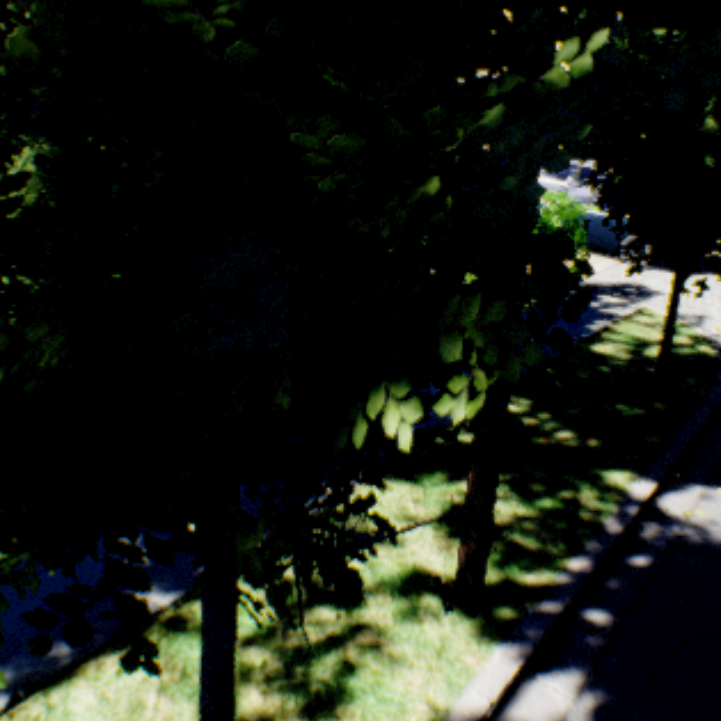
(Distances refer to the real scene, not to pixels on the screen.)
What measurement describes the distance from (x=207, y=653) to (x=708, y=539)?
5056 mm

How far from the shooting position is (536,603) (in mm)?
5815

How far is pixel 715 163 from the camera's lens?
743 centimetres

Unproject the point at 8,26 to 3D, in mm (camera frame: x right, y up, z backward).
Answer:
(-1298, 1248, -2601)

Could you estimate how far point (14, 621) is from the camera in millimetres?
5401

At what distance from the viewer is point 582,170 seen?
19471 millimetres

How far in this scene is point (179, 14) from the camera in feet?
3.40

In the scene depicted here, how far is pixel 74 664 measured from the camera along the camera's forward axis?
16.8ft

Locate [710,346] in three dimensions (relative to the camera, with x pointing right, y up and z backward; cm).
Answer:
(542, 29, -1111)

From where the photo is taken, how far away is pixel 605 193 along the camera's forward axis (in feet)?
27.5

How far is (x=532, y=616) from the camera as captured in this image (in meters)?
5.69

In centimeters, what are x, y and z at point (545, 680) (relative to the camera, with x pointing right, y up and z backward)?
(127, -205, -533)

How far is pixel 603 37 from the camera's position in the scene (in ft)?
4.25

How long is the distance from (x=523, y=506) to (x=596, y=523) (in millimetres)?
648
